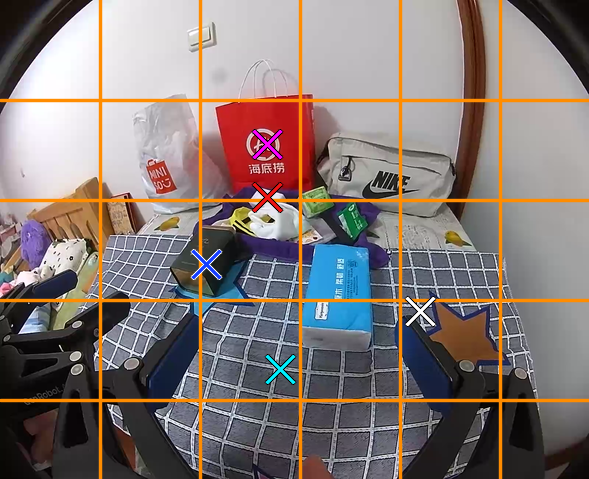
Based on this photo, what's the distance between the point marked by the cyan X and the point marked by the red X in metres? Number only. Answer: 0.39
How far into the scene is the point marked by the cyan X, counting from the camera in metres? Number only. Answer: 0.27
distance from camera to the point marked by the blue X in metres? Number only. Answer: 0.34
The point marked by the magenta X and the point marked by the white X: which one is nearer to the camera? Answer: point marked by the white X
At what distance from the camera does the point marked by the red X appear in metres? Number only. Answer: 0.53
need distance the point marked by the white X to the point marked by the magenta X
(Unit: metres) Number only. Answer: 0.49
